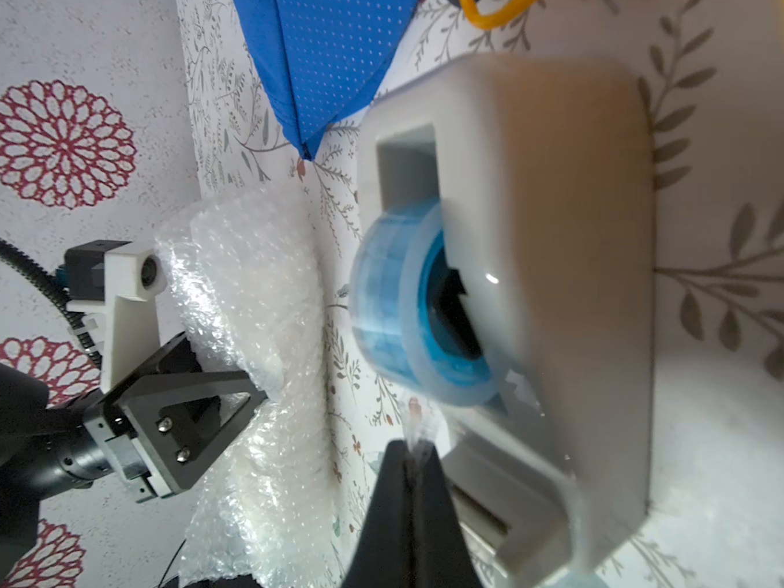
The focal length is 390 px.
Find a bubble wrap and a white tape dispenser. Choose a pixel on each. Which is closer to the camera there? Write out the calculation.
Bubble wrap: pixel (237, 255), depth ≈ 19.7 cm
White tape dispenser: pixel (502, 279), depth ≈ 7.1 cm
Compare the depths: 7.1 < 19.7
Closer to the camera: white tape dispenser
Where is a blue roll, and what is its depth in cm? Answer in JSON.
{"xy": [410, 351], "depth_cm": 7.8}
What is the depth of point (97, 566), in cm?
69.0
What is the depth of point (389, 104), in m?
0.090
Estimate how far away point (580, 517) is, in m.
0.090
